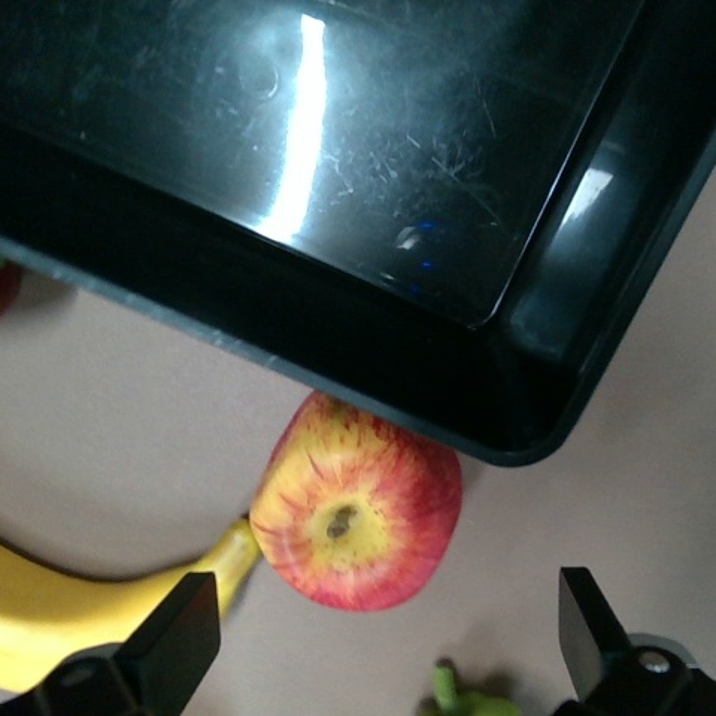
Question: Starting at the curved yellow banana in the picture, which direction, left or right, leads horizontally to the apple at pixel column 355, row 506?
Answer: Right

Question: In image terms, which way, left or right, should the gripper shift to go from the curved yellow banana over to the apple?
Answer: Right

